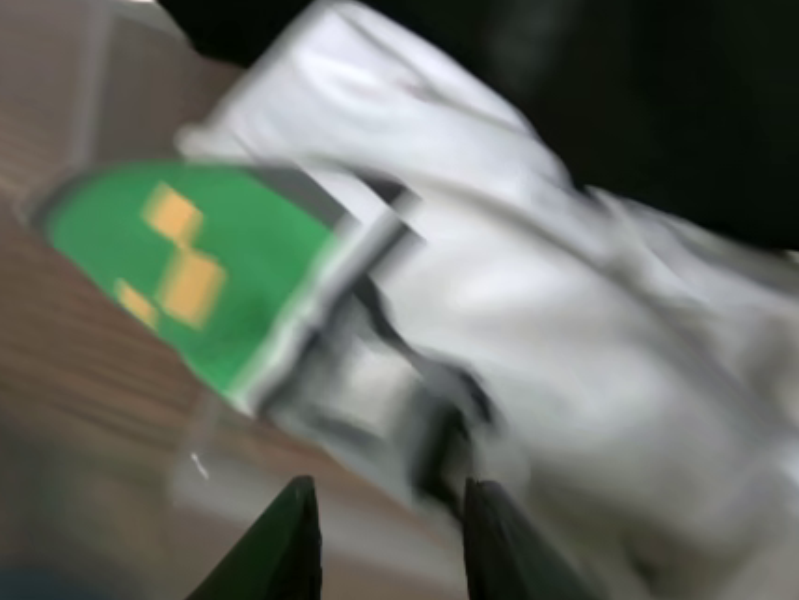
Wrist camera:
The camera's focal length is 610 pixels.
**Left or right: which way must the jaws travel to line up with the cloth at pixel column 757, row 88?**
right

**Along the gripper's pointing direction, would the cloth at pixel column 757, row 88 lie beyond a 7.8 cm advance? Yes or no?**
no

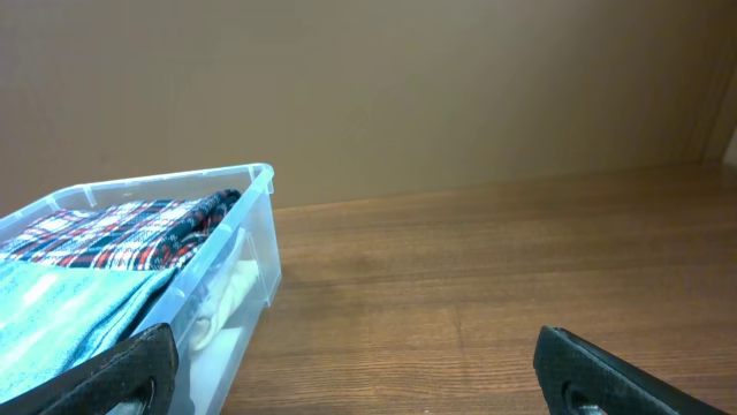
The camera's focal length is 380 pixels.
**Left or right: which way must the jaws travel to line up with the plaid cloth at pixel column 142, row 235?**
left

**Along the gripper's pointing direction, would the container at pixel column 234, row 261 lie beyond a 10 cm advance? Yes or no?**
yes

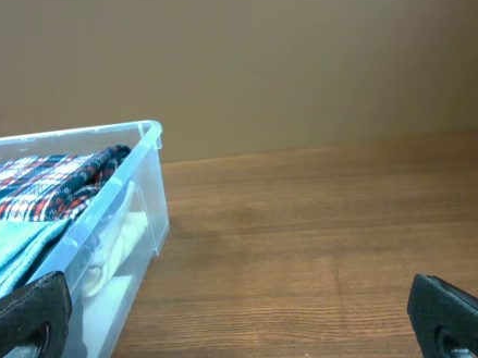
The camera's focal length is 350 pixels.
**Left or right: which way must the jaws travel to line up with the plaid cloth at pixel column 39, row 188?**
left

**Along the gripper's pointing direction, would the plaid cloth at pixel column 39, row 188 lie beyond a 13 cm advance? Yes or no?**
yes

